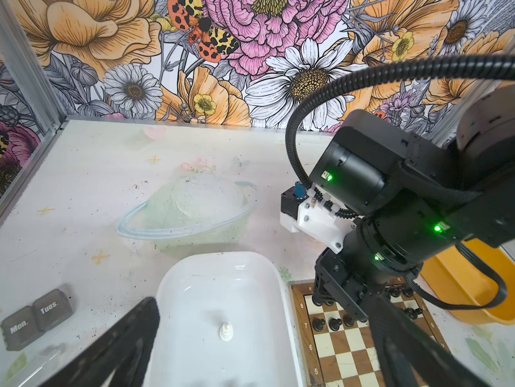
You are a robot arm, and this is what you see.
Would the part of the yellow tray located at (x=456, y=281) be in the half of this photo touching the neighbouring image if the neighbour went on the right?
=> Yes.
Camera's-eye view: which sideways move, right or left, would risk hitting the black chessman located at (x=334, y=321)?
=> Right.
